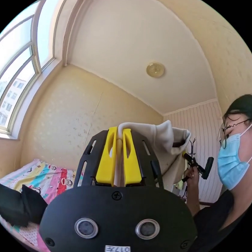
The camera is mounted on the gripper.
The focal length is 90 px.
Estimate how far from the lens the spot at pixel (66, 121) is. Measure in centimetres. Approximately 153.7 centimetres
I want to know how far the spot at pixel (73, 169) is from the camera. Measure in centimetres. Approximately 138.6 centimetres
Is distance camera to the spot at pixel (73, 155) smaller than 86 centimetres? Nope
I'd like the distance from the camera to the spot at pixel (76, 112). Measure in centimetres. Approximately 168.1 centimetres
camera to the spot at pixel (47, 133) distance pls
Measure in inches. Approximately 49.8 inches
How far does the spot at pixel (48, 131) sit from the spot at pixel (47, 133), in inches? Approximately 2.1 inches
